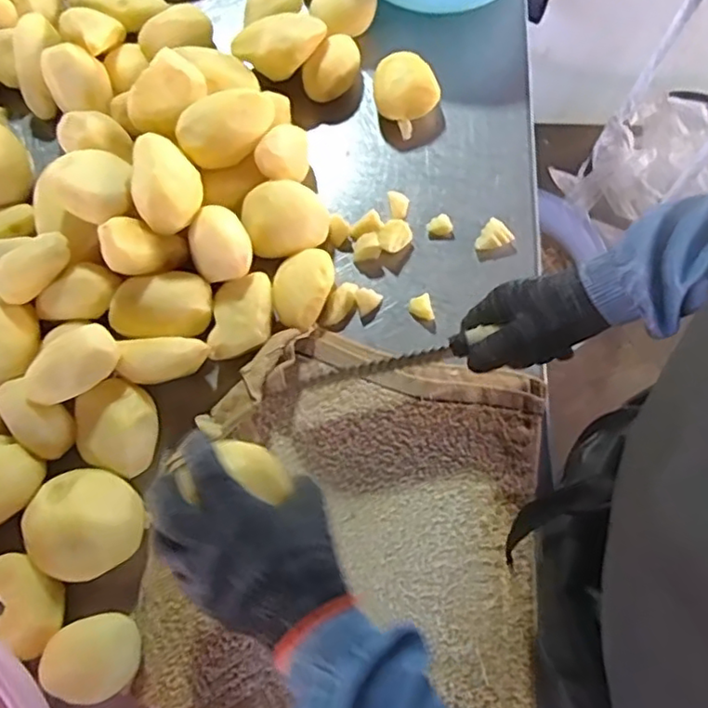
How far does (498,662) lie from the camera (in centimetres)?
48.6

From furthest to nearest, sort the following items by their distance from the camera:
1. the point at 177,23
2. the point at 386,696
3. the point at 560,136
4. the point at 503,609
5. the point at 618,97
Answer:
1. the point at 560,136
2. the point at 618,97
3. the point at 177,23
4. the point at 503,609
5. the point at 386,696

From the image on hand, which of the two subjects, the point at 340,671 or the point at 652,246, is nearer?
the point at 340,671

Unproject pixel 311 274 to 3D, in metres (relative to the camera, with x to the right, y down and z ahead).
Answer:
(-0.039, -0.073, 0.571)

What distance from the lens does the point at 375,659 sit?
0.34 meters

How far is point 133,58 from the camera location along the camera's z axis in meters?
0.67

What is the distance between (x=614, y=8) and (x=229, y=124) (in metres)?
1.08

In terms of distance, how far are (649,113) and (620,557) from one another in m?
1.48

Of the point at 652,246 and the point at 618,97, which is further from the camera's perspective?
the point at 618,97

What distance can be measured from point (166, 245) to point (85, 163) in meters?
0.10

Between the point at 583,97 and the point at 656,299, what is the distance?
50.77 inches

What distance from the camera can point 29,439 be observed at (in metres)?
0.52

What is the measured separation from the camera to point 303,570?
0.38 metres

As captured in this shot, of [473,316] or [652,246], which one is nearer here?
[652,246]

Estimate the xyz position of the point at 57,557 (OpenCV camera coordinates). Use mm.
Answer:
(-222, 152, 467)

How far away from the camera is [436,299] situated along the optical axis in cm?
59.5

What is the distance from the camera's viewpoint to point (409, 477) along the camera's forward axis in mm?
535

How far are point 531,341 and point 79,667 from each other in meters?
0.41

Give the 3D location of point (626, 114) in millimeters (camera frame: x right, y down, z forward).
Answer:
(605, -530, 1383)

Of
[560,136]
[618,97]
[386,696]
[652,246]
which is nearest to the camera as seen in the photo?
[386,696]

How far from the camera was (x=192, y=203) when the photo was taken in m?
0.55

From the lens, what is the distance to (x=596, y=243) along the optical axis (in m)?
1.41

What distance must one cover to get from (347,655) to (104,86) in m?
0.57
